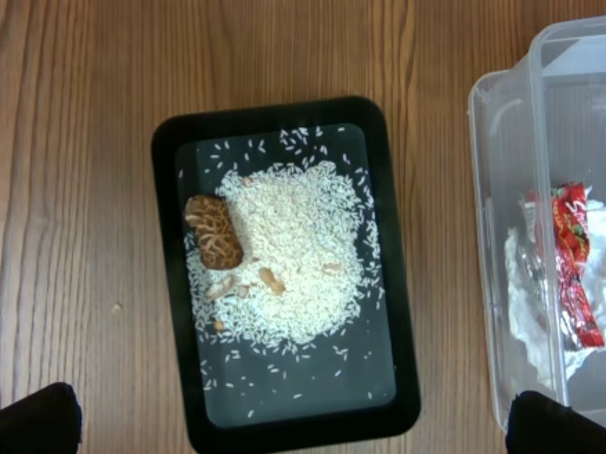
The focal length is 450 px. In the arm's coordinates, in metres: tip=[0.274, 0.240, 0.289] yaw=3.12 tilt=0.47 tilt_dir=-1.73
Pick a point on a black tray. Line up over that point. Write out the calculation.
Black tray: at (400, 414)
Going straight down, the gripper lands at: (269, 292)
Offset right in the image ≈ 0.115 m
Offset up in the image ≈ -0.106 m
Image right, in the arm's axes = (cos(yaw), sin(yaw)) = (cos(3.12), sin(3.12)) = (-1.000, 0.022)
Image up, in the arm's axes = (-sin(yaw), cos(yaw)) = (-0.022, -1.000)
Move = offset right · image right + offset up · image up = 0.115 · (-1.000, 0.022) + (-0.106) · (-0.022, -1.000) = (-0.113, 0.109) m
Goal = tip + move = (0.274, 0.240) + (-0.113, 0.109) = (0.161, 0.349) m
Distance to move = √((-0.113)² + 0.109²) = 0.157 m
Already lined up (within 0.02 m)? 0.157 ≥ 0.02, so no
